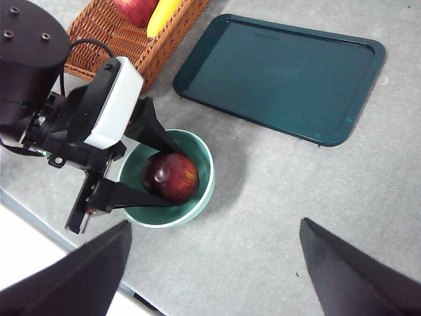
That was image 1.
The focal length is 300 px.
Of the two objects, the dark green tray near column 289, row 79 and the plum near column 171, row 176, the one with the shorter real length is the plum.
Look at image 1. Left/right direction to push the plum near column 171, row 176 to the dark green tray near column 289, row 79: right.
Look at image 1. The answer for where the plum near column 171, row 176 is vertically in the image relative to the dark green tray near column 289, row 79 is down.
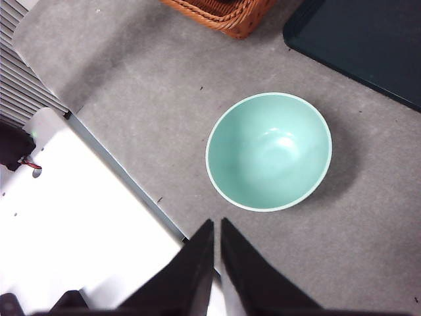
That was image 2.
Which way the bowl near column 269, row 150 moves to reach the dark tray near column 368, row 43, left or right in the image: right.
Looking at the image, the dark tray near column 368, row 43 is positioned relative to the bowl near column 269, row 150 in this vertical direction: up.
